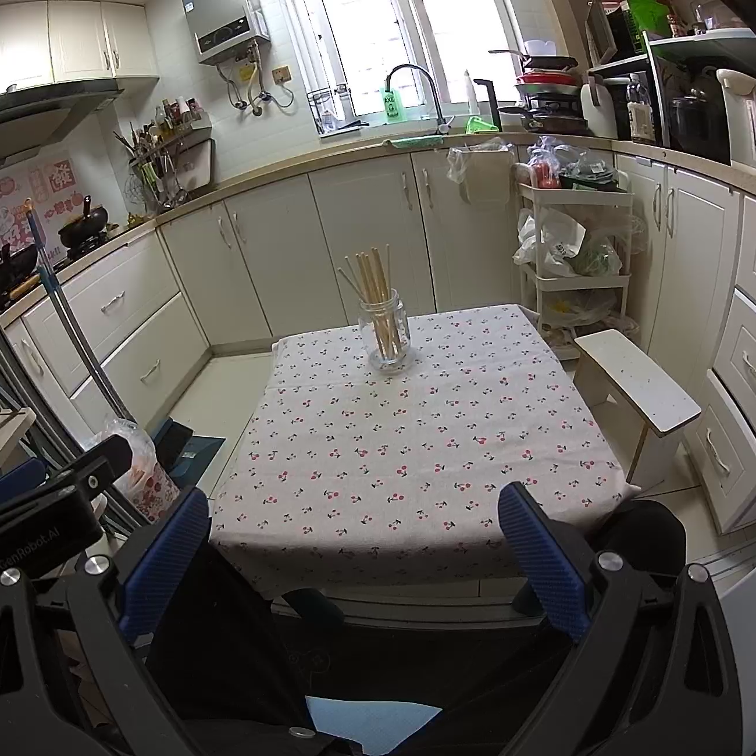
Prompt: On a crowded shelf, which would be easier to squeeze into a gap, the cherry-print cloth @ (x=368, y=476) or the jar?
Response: the jar

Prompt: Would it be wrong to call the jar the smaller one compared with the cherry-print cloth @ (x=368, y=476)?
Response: no

